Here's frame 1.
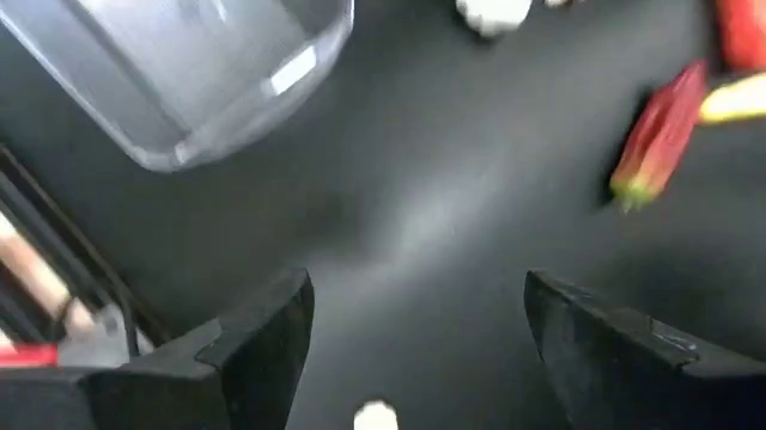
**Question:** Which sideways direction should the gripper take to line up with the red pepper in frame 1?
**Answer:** right

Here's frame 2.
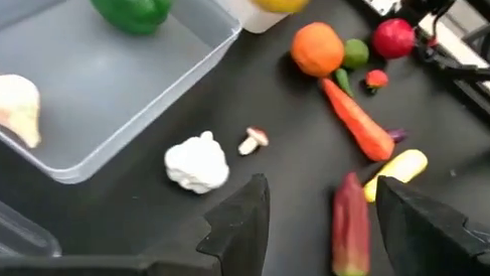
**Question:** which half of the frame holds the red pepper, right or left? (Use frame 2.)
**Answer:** right

